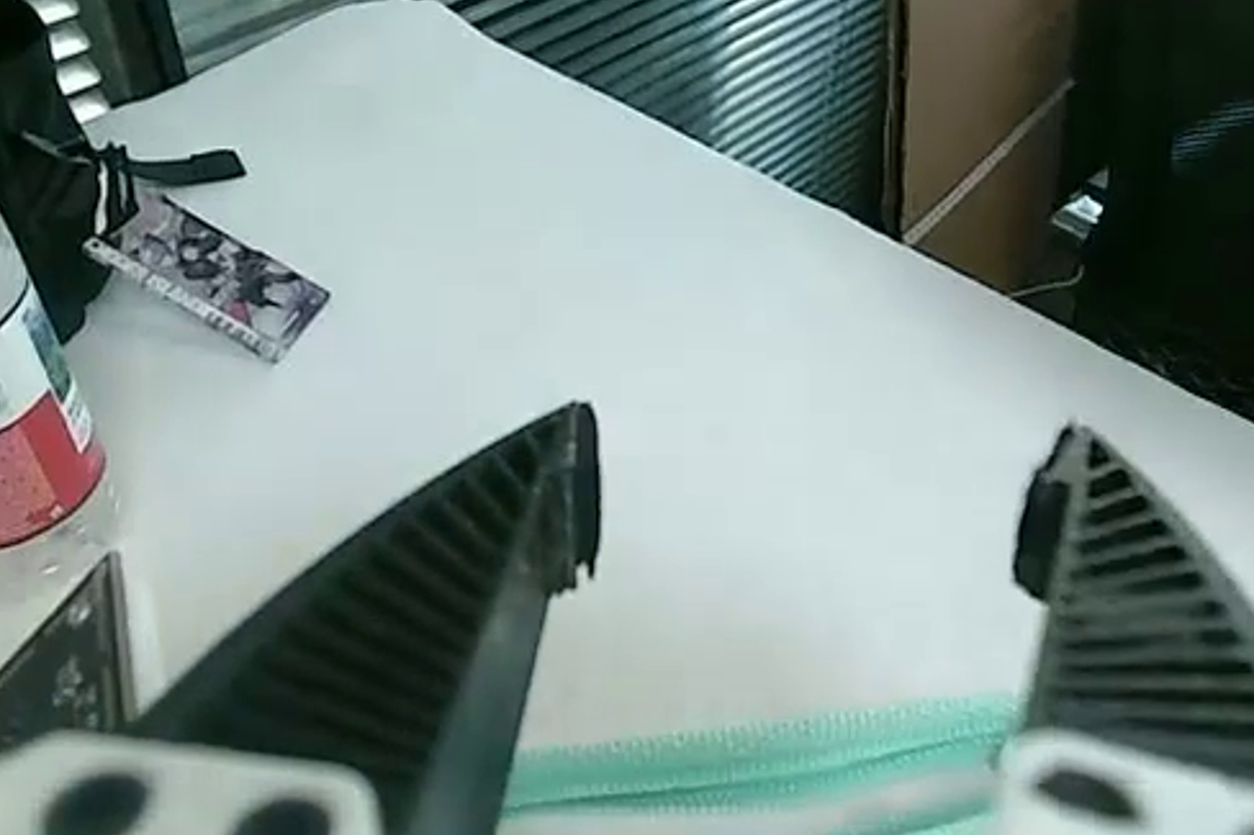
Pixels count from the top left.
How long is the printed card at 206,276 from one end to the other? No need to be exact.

0.09 metres

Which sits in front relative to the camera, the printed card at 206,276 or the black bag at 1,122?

the black bag

